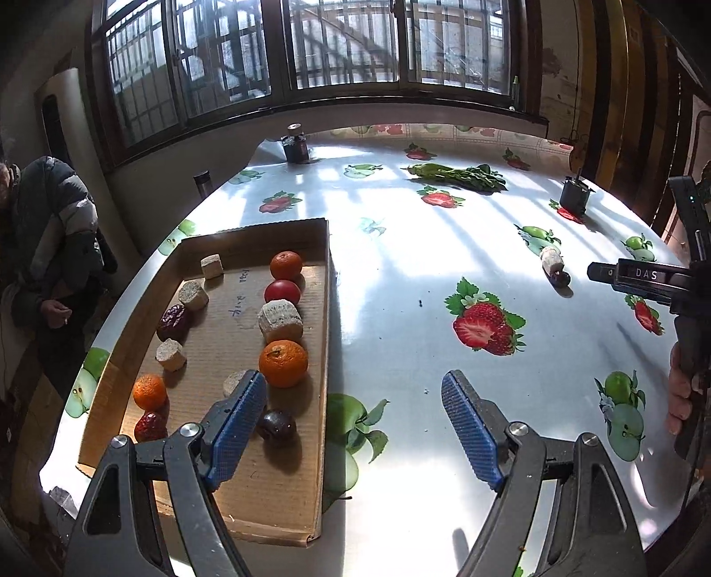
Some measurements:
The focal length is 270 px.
From where the picture was taken, the cardboard tray near (248, 496) is about 0.134 meters away.
Of the spot at (542, 130) and the dark plum near (276, 424), the one in front from the camera's view is the dark plum near (276, 424).
From the spot at (542, 130) to the cardboard tray near (248, 496) it is 1.699 meters.
The spot at (455, 112) is at a depth of 1.007 meters.
The spot at (159, 485) is at a depth of 0.130 meters.
distance from the spot at (455, 112) to the dark plum near (276, 424) is roughly 1.388 meters
In this image, the depth of the spot at (557, 360) is roughly 0.188 meters.
